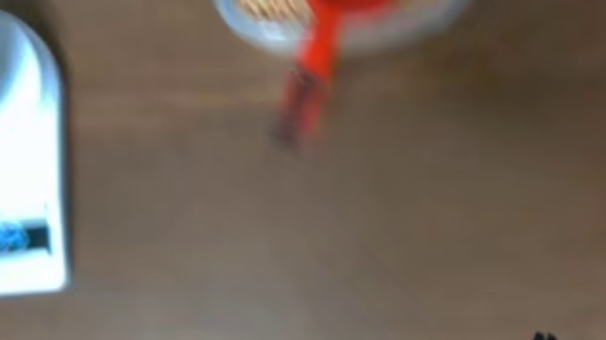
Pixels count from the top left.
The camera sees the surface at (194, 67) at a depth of 46.8 cm.
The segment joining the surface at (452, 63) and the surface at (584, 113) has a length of 8.9 cm.
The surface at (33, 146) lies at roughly 43.4 cm from the camera.
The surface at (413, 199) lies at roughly 43.9 cm from the camera.
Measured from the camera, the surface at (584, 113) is 44.7 cm away.
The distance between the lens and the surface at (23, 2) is 48.8 cm.
